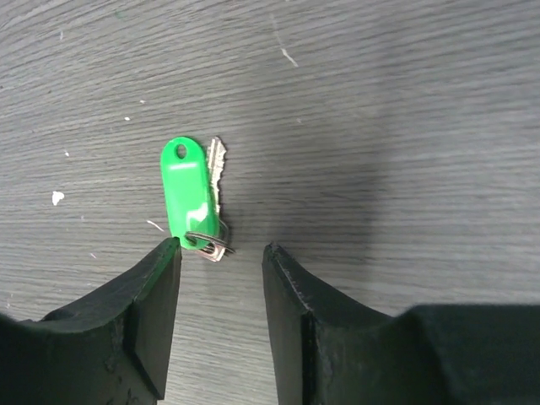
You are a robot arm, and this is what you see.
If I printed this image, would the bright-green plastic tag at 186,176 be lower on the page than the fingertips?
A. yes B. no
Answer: B.
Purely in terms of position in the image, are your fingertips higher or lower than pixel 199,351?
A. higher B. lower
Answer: A.
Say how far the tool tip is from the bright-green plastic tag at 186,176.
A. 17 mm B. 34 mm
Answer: B.
